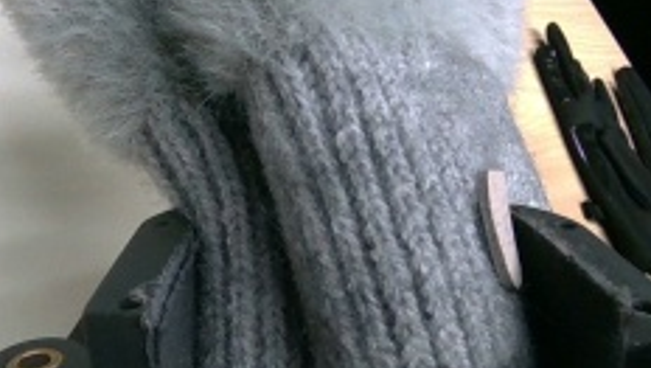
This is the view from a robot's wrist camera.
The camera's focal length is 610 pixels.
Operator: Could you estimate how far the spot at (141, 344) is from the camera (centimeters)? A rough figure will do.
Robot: 7 cm
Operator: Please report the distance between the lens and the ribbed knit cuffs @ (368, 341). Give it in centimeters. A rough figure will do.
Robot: 8 cm
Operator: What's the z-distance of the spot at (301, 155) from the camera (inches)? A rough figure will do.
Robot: 3 in
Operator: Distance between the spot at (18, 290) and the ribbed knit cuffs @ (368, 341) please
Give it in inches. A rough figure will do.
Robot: 5 in
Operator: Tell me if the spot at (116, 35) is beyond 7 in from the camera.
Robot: No
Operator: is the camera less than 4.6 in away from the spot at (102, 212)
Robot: No
